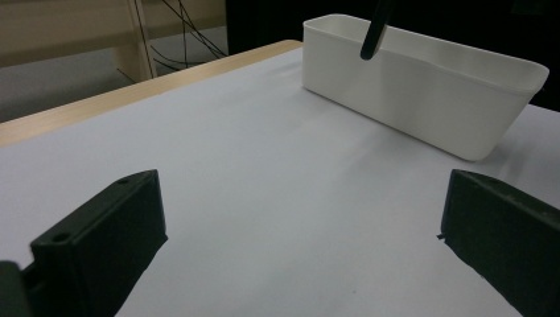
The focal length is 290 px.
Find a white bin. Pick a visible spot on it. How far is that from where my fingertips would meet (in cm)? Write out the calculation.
Where the fingertips would meet: at (304, 177), depth: about 11.4 cm
White bin: at (448, 90), depth: about 30.3 cm
Forward = object depth - fingertip depth = 30.3 - 11.4 = 18.9 cm
Right of the fingertips: about 16.9 cm
Down from the fingertips: about -8.0 cm
Straight-line distance = sqrt(forward^2 + right^2 + down^2) = sqrt(18.9^2 + 16.9^2 + (-8.0)^2) = 26.6 cm
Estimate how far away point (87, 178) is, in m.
0.272
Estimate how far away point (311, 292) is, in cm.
20.4
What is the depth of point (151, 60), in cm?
162.7
